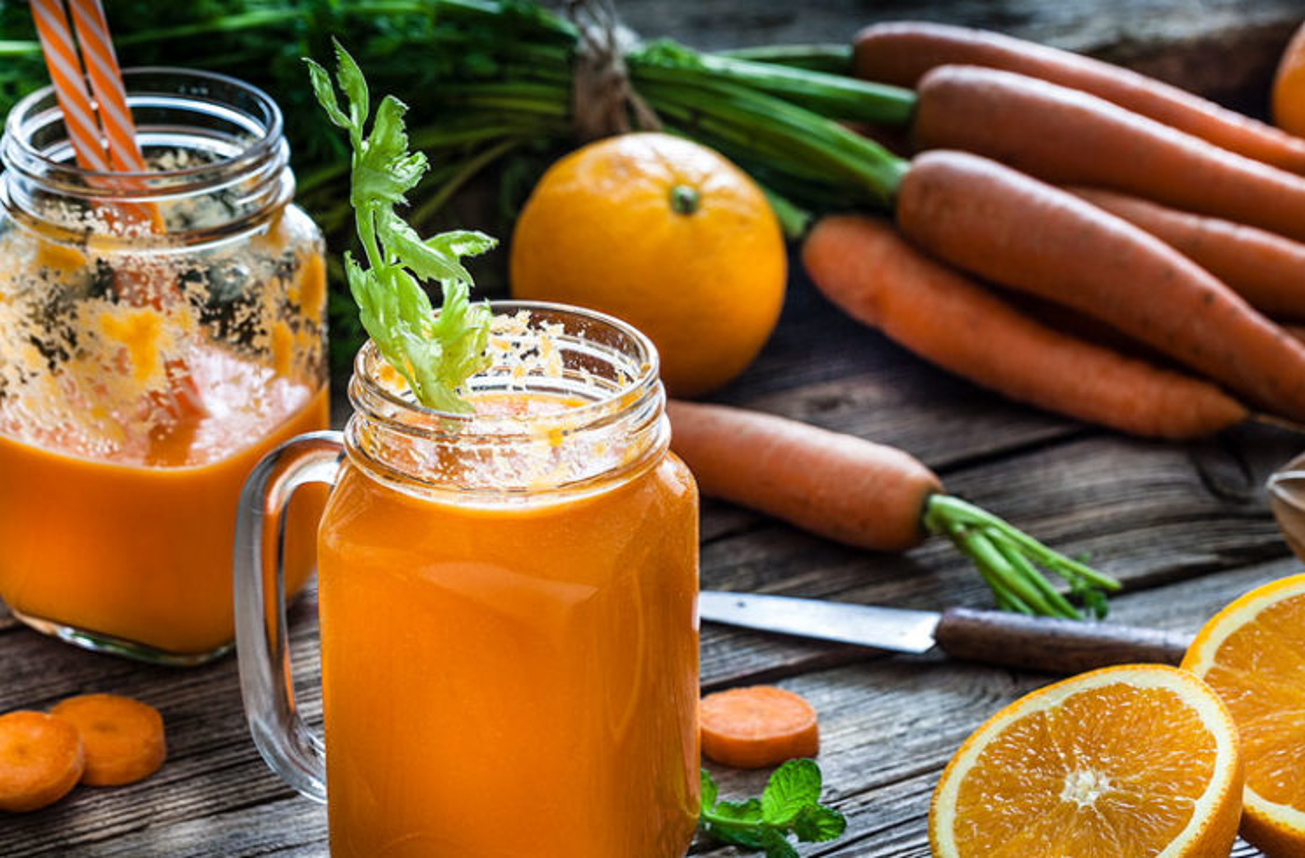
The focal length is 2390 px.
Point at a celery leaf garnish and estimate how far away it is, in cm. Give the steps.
Position in the image: (403, 253)
Opposite edges: (337, 42), (456, 410)
Apparent size = sqrt((456 - 337)^2 + (410 - 42)^2) = 387 px
Actual size ≈ 8.3 cm
Distance = focal length * actual size / apparent size = 2390 * 8.3 / 387 = 51.3 cm
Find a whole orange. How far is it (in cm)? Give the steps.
Position in the image: (657, 253)
Opposite edges: (542, 182), (776, 319)
Apparent size = sqrt((776 - 542)^2 + (319 - 182)^2) = 271 px
Actual size ≈ 8.7 cm
Distance = focal length * actual size / apparent size = 2390 * 8.7 / 271 = 76.7 cm
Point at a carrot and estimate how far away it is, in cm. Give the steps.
Position in the image: (866, 499)
Opposite edges: (666, 412), (1104, 597)
Apparent size = sqrt((1104 - 666)^2 + (597 - 412)^2) = 475 px
Actual size ≈ 14.3 cm
Distance = focal length * actual size / apparent size = 2390 * 14.3 / 475 = 72.0 cm
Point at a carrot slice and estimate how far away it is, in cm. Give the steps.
Position in the image: (757, 727)
Opposite edges: (703, 725), (818, 729)
Apparent size = sqrt((818 - 703)^2 + (729 - 725)^2) = 115 px
Actual size ≈ 3.0 cm
Distance = focal length * actual size / apparent size = 2390 * 3.0 / 115 = 62.3 cm
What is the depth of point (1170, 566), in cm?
70.8
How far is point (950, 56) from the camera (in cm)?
88.3
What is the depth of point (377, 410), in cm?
52.5
